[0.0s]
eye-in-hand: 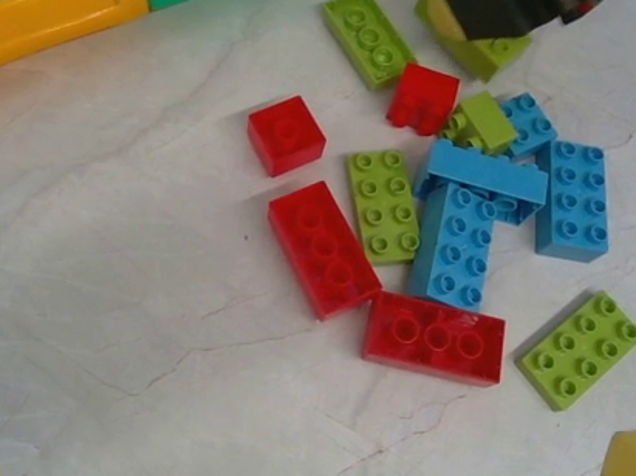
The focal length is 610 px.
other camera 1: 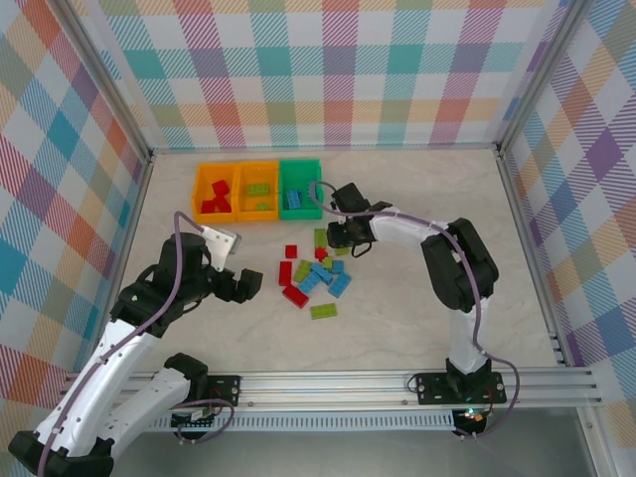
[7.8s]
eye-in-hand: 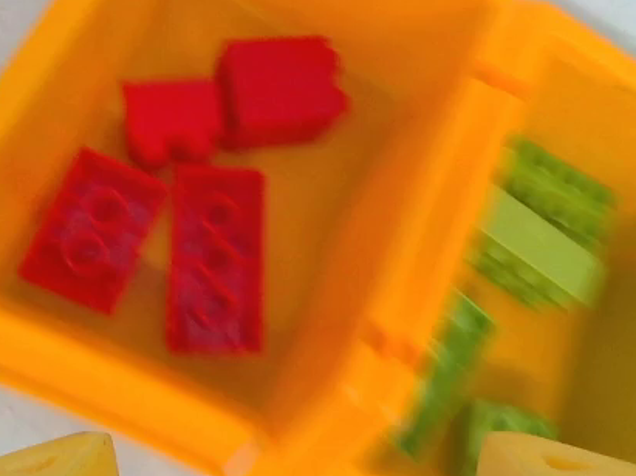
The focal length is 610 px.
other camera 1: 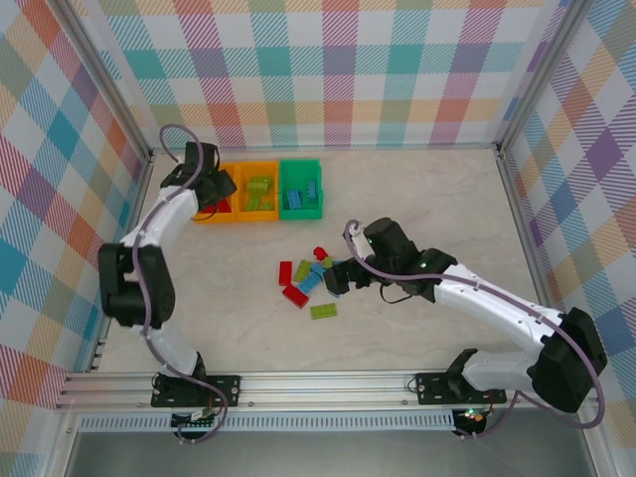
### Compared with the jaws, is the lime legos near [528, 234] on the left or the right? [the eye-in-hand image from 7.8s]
Right!

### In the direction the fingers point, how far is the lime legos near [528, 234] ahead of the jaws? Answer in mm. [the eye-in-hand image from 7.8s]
Approximately 138 millimeters.

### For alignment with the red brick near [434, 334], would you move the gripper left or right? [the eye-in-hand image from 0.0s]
From what I can see, right.

